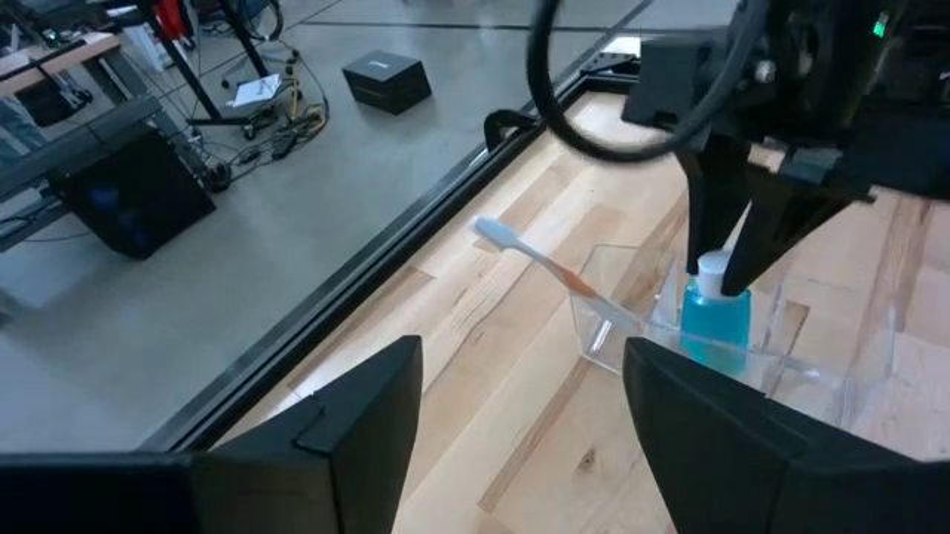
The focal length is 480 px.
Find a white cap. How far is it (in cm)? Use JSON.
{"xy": [714, 260], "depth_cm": 28.1}
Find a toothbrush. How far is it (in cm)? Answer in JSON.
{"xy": [490, 229], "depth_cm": 29.3}
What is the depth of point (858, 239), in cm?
40.7
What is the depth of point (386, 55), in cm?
301.9
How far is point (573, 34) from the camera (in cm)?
296.0
